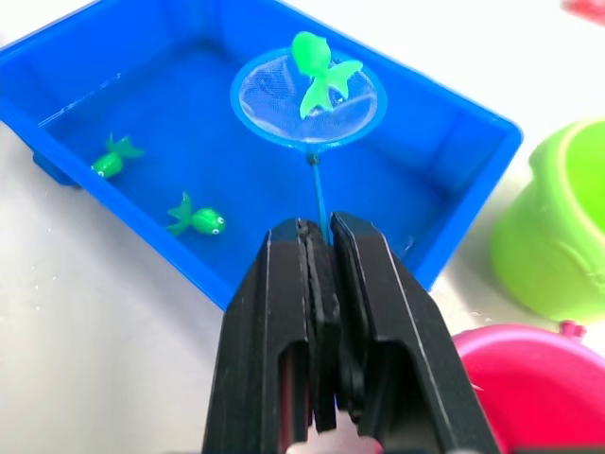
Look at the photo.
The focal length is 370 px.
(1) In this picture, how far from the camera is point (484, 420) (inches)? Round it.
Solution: 2
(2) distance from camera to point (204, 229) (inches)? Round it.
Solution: 9
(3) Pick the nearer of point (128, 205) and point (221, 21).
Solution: point (128, 205)
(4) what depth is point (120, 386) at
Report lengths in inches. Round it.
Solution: 9
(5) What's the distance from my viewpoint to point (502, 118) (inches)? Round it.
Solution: 9
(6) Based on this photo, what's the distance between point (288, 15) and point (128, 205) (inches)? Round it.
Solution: 7
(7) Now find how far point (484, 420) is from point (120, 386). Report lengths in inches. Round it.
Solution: 9
